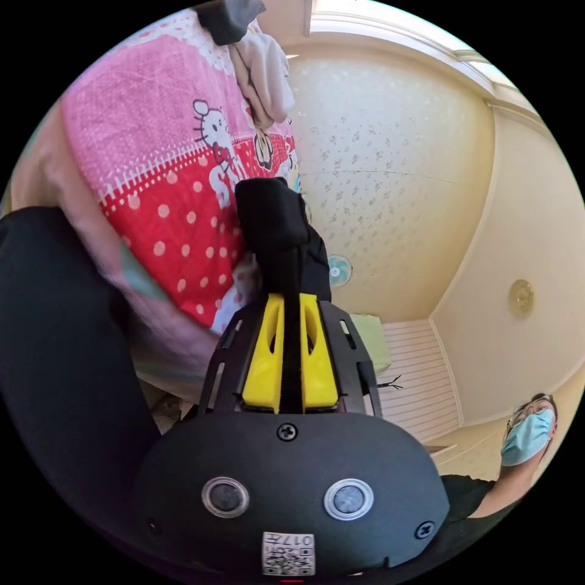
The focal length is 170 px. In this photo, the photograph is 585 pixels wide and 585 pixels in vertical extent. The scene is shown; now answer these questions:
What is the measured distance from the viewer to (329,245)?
1.798m

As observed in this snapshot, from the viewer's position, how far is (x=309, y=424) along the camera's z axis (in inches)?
1.88
